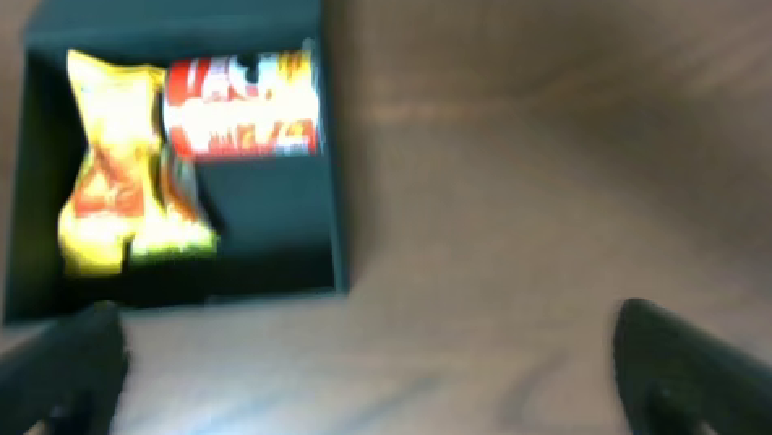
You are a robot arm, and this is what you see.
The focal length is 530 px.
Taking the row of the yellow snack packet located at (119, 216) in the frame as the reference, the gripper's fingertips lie below it.
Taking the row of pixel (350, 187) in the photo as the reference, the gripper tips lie below it.
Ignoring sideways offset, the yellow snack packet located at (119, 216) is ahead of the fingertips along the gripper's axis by 8.4 inches.
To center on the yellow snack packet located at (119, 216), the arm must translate left.
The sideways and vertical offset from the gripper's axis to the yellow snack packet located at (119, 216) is 6.1 inches to the left and 4.2 inches down.
